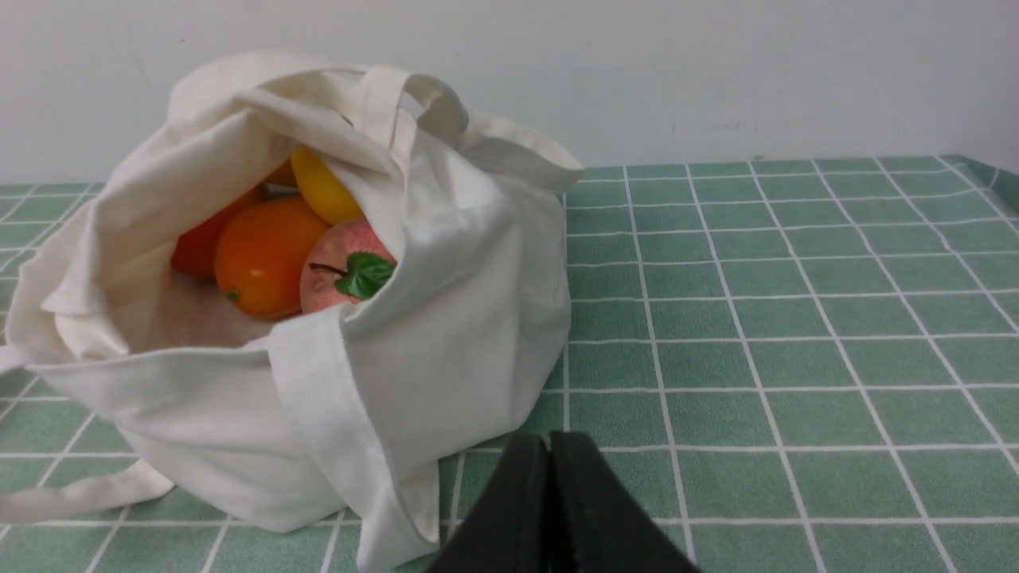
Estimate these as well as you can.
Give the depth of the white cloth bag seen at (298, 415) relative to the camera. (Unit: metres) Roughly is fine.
It's roughly 0.22 metres from the lens.

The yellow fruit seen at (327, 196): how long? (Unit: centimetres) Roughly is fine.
4 centimetres end to end.

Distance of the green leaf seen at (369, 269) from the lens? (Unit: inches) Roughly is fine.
Depth: 13 inches.

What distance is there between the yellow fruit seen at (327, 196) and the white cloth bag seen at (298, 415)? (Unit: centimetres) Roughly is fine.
They're about 18 centimetres apart.

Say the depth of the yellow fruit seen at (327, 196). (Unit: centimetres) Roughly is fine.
Close to 37 centimetres.

